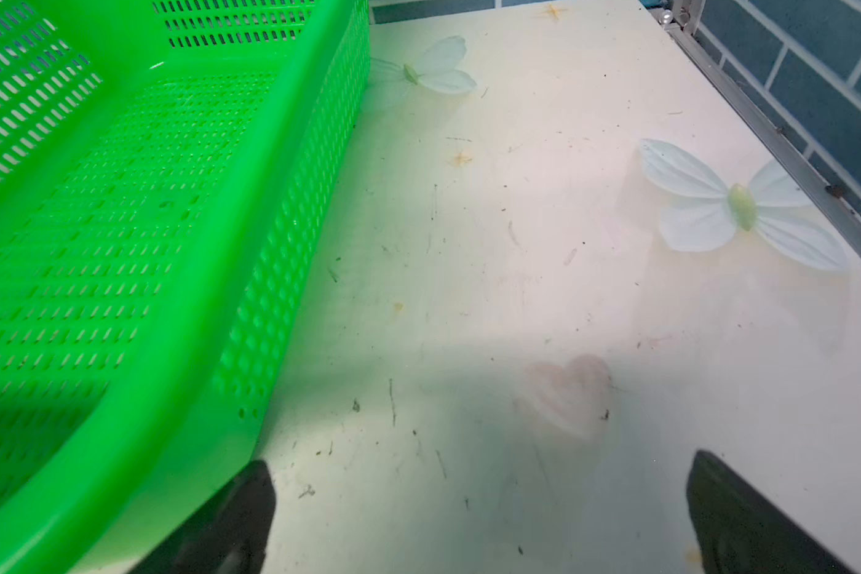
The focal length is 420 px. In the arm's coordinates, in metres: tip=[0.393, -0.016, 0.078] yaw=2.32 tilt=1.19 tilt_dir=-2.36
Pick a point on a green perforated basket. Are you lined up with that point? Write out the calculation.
Green perforated basket: pixel (121, 66)
Spot straight below the gripper: (482, 527)
Gap right in the image ≈ -0.273 m
Gap up in the image ≈ 0.282 m
Image right, in the arm's axes = (cos(yaw), sin(yaw)) = (cos(2.32), sin(2.32)) = (-0.681, 0.732)
Image up, in the arm's axes = (-sin(yaw), cos(yaw)) = (-0.732, -0.681)
Move = gap right × image right + gap up × image up = -0.273 × (-0.681, 0.732) + 0.282 × (-0.732, -0.681) = (-0.021, -0.392) m
New position = tip + move = (0.393, -0.016) + (-0.021, -0.392) = (0.372, -0.408) m
Length of the move = √((-0.021)² + (-0.392)²) = 0.393 m
Lined up (within 0.02 m)? 0.393 ≥ 0.02, so no
